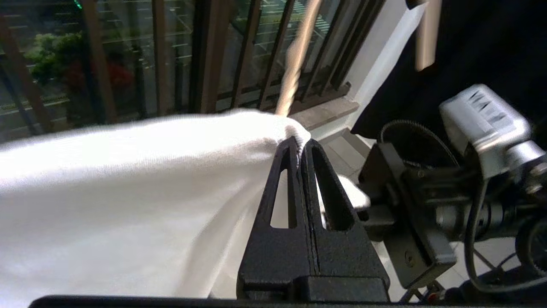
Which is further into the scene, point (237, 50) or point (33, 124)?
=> point (237, 50)
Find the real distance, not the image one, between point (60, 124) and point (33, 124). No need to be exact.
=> ~5 cm
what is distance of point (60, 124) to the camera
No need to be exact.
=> ~64 cm
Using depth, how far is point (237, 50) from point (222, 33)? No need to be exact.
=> ~9 cm
